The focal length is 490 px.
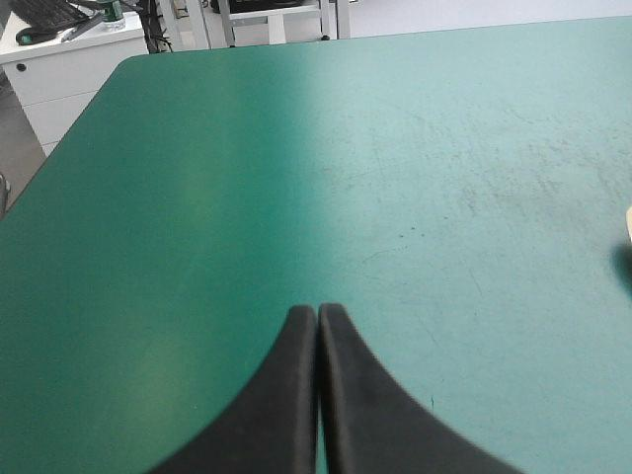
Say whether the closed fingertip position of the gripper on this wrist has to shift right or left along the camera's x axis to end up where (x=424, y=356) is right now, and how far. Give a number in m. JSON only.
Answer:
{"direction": "right", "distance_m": 0.067}

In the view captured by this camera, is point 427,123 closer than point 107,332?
No

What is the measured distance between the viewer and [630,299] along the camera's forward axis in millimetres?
322

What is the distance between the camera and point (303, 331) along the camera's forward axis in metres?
0.10

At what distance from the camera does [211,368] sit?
1.004 feet

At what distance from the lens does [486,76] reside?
0.58 meters

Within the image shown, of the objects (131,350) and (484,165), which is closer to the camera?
(131,350)

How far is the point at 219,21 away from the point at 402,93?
8.921 feet

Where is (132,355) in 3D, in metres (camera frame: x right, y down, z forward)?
(-0.116, 0.093, 0.318)

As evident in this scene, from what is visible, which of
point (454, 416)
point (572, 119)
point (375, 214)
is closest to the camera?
point (454, 416)

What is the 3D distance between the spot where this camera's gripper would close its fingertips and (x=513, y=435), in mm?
195

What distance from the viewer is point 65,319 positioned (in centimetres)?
34.6

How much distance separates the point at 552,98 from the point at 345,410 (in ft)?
1.79

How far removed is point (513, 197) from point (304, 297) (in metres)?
0.20

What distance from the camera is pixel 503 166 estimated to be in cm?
44.4

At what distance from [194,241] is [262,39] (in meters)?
2.62

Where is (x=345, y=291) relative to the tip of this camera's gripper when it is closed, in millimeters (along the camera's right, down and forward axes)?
(22, 25, 225)

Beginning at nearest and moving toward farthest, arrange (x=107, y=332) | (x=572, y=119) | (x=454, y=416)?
(x=454, y=416), (x=107, y=332), (x=572, y=119)

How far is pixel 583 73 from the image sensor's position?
568 millimetres

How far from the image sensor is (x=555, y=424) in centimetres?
26.3

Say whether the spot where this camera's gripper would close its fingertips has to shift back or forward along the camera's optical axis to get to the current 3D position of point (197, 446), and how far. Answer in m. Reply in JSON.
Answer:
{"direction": "back", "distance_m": 0.055}

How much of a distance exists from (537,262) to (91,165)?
16.60 inches

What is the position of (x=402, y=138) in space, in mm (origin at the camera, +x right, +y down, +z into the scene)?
(91, -75, 494)

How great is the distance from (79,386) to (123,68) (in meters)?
0.51

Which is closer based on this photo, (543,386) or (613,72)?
(543,386)

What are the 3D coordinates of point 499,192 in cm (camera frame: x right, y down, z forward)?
(15.8, -1.7, 41.6)

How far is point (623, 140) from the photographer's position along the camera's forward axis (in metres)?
0.46
